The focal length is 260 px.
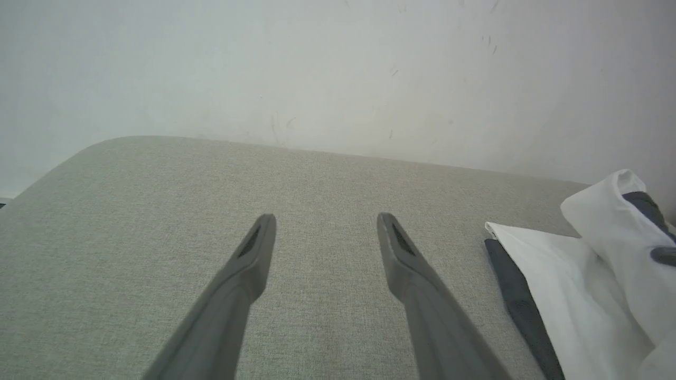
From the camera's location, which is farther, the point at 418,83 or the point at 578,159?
the point at 578,159

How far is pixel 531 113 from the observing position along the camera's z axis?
0.564 metres

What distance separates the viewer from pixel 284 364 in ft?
0.582

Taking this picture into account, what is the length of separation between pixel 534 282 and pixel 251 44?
53.2 cm

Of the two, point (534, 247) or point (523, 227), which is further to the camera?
point (523, 227)

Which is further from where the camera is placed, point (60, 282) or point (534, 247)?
point (534, 247)

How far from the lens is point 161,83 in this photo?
1.623 feet

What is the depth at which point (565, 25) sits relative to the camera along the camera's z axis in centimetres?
45.3

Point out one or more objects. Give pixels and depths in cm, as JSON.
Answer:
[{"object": "garment", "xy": [570, 296], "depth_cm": 22.0}]

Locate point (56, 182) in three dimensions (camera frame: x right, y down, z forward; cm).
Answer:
(-34.5, -0.1, 30.2)

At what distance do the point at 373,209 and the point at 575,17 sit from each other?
533 mm

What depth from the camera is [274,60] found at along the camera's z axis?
0.480m

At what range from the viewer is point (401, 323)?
0.205m

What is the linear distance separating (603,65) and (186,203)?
2.596 feet

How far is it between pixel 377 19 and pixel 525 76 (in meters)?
0.327

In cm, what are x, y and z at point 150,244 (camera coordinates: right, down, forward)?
(-17.4, 5.7, 23.9)

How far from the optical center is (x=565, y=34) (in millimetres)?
463

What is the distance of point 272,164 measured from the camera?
1.275ft
